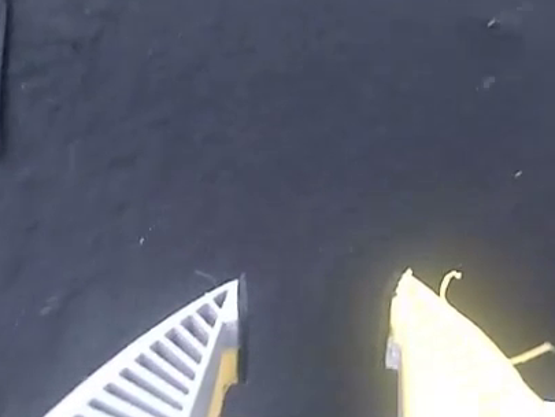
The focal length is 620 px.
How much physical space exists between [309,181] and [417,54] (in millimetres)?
86

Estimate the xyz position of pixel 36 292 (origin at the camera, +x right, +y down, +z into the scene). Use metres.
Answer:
(-0.078, 0.027, 0.207)

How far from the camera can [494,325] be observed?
21.7 centimetres

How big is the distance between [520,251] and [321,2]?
0.142m

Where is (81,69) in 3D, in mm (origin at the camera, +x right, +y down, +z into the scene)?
(-77, -55, 250)

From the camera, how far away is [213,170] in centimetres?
23.5

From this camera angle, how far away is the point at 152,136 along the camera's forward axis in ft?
0.785

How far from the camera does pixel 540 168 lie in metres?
0.253

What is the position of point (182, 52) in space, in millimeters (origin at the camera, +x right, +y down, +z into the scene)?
(-39, -65, 261)

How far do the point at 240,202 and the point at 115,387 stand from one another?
13.7cm

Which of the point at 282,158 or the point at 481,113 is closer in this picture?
the point at 282,158

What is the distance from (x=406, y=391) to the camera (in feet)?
0.303

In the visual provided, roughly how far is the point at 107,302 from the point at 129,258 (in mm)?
17

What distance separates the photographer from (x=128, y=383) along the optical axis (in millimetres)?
97

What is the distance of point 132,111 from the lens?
0.244 metres

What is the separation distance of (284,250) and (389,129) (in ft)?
0.236

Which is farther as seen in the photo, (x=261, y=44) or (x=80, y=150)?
(x=261, y=44)

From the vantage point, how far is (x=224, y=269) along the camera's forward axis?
0.217 metres

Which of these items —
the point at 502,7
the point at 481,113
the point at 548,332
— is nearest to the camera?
the point at 548,332

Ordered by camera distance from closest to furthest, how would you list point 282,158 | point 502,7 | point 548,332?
point 548,332, point 282,158, point 502,7

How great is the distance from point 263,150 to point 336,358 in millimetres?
85

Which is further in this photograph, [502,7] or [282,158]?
[502,7]

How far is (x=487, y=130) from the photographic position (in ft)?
0.852
